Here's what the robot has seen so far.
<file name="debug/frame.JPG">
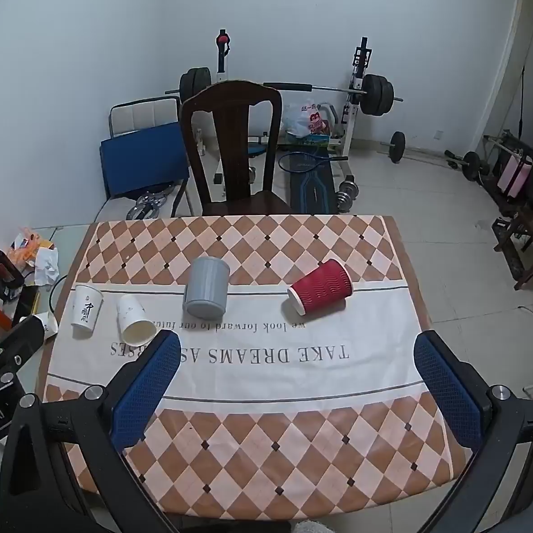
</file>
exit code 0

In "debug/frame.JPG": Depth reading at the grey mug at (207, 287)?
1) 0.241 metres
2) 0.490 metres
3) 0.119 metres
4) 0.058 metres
2)
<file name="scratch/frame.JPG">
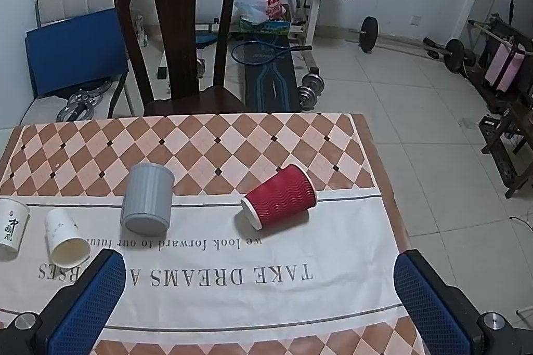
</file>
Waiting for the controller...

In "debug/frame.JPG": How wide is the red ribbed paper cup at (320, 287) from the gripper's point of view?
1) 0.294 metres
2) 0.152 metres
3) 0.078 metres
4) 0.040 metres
3)
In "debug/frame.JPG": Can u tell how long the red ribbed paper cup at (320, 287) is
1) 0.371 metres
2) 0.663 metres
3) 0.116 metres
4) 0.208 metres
3)
